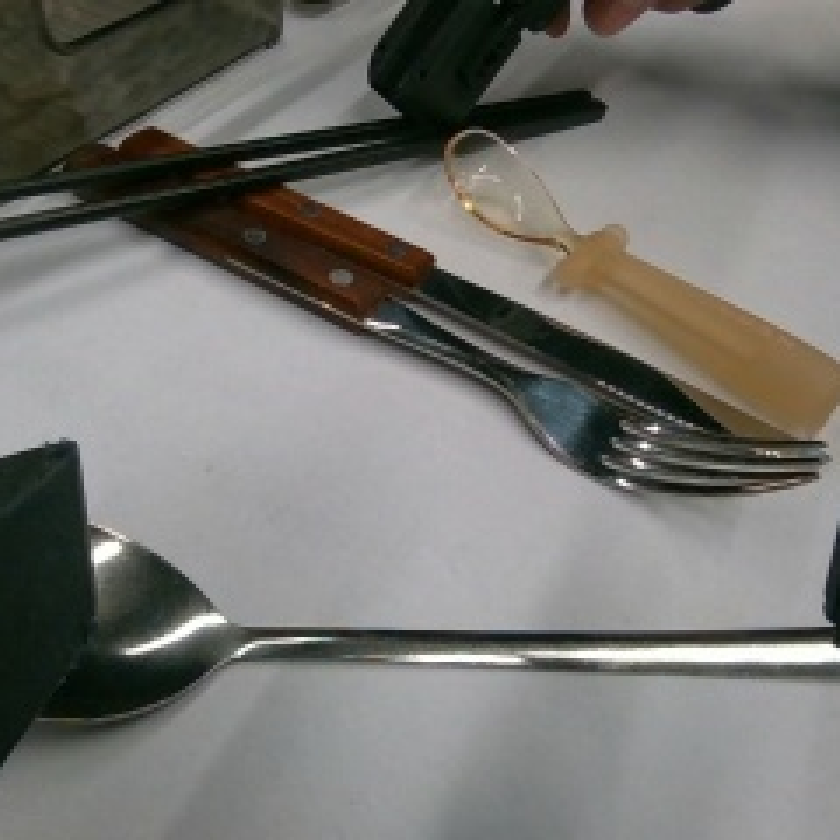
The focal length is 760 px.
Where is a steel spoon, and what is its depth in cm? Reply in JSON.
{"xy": [166, 638], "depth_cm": 13.1}
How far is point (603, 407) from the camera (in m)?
0.178
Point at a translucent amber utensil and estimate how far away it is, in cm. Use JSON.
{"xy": [775, 372], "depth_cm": 18.1}
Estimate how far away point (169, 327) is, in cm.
18.7
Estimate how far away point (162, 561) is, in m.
0.138
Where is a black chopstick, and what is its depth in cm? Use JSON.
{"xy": [533, 113], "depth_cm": 26.7}
